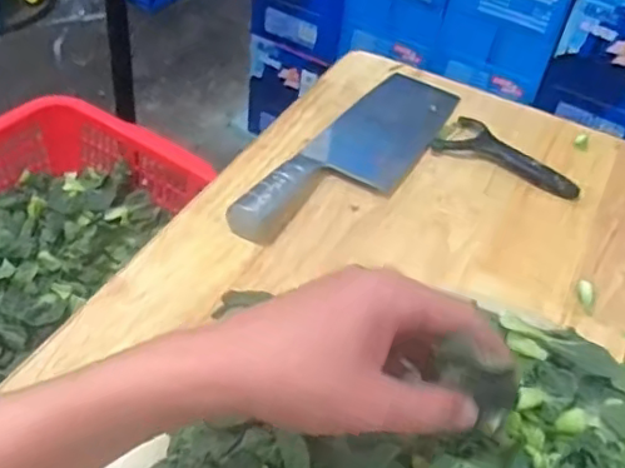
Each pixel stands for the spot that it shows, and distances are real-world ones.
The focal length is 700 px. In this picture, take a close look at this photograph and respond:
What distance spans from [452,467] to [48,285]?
1.866 ft

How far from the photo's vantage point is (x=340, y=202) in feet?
2.043

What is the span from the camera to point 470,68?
1.438 meters

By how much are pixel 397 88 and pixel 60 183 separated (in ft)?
1.493

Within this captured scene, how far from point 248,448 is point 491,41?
1.193m

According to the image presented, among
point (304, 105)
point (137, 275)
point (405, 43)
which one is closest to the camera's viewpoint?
point (137, 275)

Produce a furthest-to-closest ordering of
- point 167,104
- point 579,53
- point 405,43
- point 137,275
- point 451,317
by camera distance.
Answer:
point 167,104
point 405,43
point 579,53
point 137,275
point 451,317

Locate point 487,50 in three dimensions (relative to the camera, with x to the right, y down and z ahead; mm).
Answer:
(346, -362, 1403)

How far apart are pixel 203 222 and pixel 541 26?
38.79 inches

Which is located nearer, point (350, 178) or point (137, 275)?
point (137, 275)

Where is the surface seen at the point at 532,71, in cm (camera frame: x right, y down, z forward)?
(43.0, -31.5, 138.3)

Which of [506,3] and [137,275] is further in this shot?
[506,3]

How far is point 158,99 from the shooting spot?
2.023 meters

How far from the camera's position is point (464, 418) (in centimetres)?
33.3

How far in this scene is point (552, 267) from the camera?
590mm

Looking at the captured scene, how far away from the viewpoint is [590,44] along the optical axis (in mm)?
1310

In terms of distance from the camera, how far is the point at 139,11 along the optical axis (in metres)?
2.397

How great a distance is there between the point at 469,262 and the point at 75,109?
599 mm

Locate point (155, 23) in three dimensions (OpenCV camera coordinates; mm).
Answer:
(-550, -739, 2493)

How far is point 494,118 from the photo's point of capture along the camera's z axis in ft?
2.447

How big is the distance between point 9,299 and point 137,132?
1.018 feet

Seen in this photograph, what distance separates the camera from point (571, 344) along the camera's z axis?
0.461 metres
